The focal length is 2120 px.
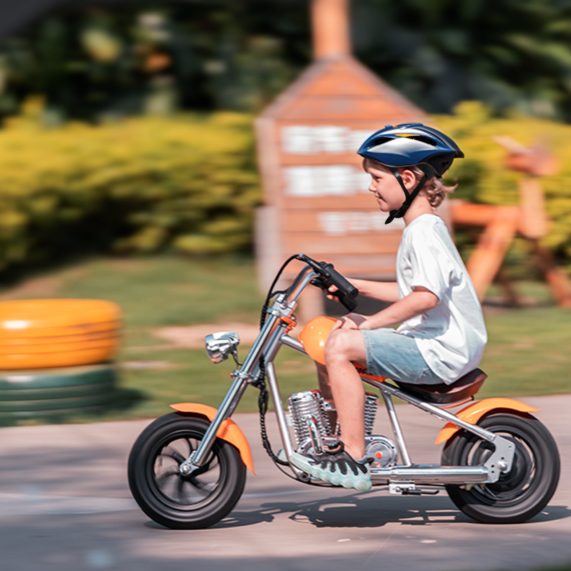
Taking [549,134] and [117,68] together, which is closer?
[549,134]

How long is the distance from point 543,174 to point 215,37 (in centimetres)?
969

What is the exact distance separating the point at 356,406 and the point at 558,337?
10.2 meters

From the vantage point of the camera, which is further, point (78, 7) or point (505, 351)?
point (78, 7)

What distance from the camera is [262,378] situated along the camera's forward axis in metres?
9.95

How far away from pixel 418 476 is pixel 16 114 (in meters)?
20.7

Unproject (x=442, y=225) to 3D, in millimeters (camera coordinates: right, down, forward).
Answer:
(734, -279, 9882)

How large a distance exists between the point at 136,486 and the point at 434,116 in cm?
1781

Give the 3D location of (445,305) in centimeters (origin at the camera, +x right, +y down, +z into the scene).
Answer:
(74, 9, 979)

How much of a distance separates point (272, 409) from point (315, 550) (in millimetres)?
6127

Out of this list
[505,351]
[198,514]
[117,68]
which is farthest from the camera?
[117,68]

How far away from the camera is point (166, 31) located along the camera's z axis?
29.8 metres

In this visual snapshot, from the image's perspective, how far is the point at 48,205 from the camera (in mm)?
23970

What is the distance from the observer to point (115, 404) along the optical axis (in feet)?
49.6

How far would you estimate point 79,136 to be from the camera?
25.4 m

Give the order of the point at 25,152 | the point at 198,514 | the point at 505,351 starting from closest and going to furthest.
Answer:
the point at 198,514 < the point at 505,351 < the point at 25,152

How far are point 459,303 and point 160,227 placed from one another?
51.6 feet

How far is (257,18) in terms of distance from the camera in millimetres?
31063

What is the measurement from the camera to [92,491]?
11.3 meters

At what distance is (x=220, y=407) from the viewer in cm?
981

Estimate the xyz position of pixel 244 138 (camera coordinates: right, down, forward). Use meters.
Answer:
(-0.48, -1.76, 25.30)

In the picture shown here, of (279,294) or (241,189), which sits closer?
(279,294)

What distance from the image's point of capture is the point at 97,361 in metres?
14.5
